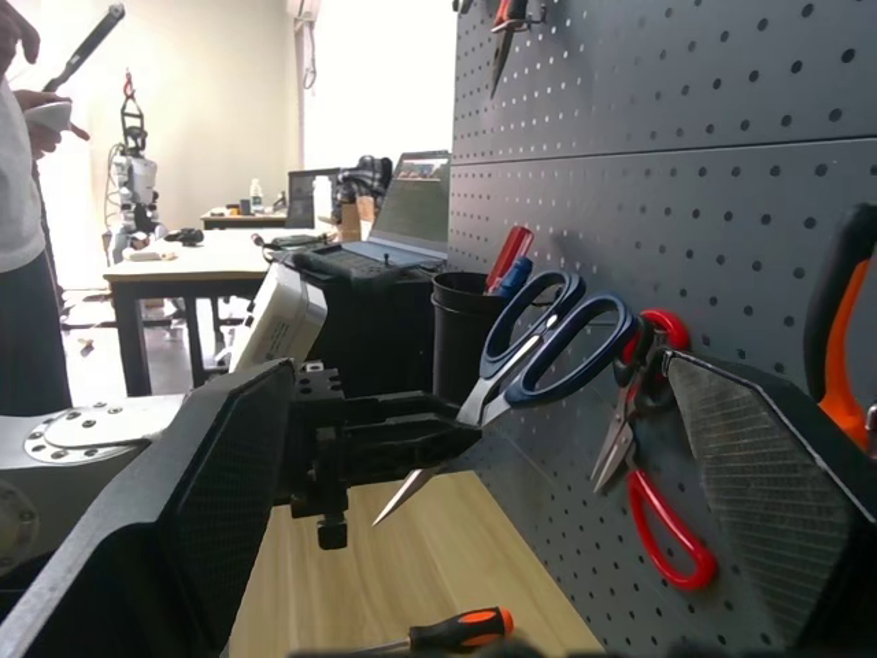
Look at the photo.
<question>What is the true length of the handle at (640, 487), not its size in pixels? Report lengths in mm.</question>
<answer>68</answer>
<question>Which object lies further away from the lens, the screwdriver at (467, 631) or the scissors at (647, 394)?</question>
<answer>screwdriver</answer>
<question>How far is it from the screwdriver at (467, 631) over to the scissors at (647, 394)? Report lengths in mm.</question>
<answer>239</answer>
